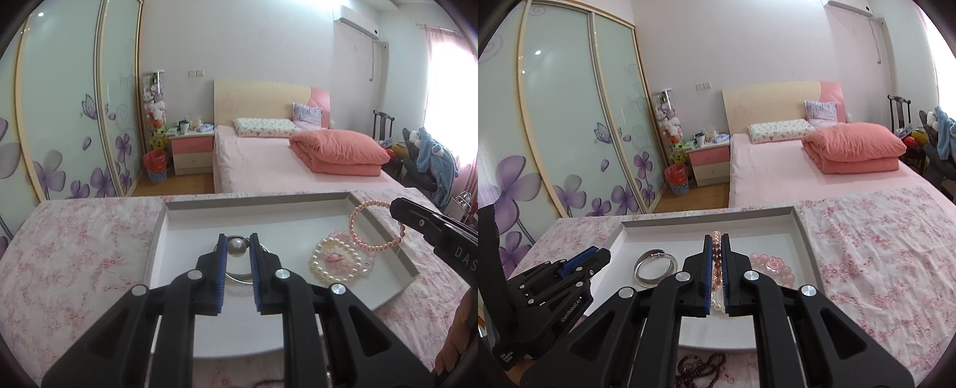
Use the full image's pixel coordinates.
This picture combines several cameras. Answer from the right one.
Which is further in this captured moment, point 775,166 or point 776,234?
point 775,166

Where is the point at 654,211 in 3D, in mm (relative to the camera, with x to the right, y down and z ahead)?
(-646, 185, 1853)

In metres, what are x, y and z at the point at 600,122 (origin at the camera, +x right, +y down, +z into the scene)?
(-0.933, -0.574, 1.196)

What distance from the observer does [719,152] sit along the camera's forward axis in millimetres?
1889

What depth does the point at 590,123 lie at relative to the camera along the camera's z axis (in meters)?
1.085

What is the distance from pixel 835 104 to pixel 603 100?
7.904 feet

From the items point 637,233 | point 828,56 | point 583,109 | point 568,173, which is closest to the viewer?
point 637,233

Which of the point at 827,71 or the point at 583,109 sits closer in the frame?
the point at 583,109

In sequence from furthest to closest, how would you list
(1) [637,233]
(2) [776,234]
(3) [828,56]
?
(3) [828,56]
(1) [637,233]
(2) [776,234]

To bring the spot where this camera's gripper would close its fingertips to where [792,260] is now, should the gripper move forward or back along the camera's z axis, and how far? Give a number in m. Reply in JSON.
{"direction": "forward", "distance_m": 0.096}

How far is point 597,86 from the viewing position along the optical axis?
1097mm

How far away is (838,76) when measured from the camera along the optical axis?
156.5cm

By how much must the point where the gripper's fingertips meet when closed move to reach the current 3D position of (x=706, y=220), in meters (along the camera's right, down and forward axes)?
(-0.017, 0.008, 0.178)

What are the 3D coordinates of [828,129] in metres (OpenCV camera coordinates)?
(0.767, -0.439, 1.038)

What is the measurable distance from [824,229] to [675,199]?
6.081 ft

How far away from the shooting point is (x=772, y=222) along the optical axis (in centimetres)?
28.7

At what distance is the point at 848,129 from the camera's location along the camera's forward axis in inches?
36.17

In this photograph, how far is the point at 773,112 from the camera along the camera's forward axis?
1.870 metres

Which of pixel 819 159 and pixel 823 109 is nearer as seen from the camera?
pixel 819 159

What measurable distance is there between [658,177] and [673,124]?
644 mm

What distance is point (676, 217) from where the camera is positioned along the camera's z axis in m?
0.316

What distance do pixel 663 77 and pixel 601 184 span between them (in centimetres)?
148.8

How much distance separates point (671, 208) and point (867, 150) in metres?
1.763

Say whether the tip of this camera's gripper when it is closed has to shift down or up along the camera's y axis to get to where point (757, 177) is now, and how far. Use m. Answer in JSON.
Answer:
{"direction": "up", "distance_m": 0.140}

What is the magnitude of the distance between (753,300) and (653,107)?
7.485ft

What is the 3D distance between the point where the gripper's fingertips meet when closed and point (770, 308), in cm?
7.5

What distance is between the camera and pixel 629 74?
152.6cm
